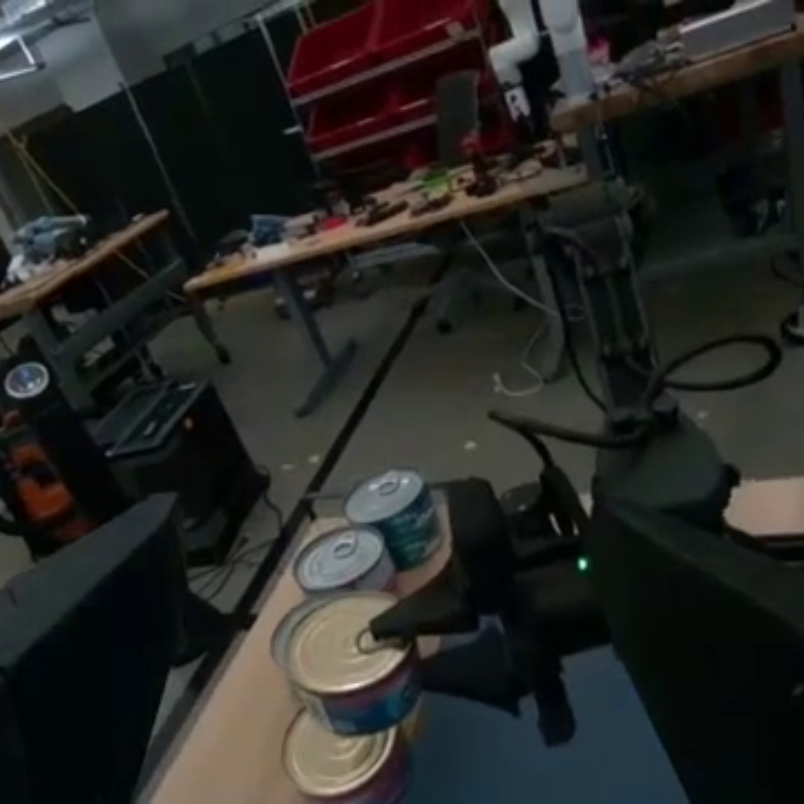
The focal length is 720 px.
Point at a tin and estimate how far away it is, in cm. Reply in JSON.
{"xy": [387, 503], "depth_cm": 67.5}
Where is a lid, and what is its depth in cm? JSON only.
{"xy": [333, 762], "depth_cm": 47.7}
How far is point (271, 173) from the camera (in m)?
4.528
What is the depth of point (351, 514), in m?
0.687
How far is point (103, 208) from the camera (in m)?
5.189
